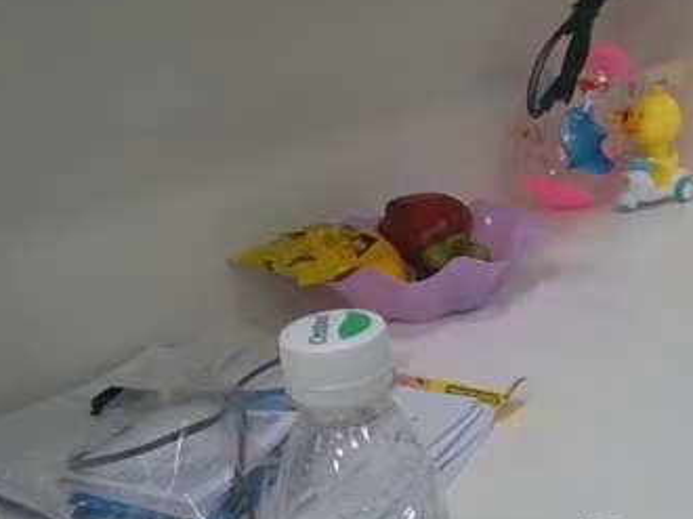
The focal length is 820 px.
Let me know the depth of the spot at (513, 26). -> 38.1 in or so.
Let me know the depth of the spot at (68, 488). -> 17.9 in or so.
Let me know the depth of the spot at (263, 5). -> 28.9 in or so.
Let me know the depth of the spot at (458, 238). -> 27.0 in or so.
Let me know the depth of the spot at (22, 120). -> 23.8 in or so.
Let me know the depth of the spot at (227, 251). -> 29.0 in or so.
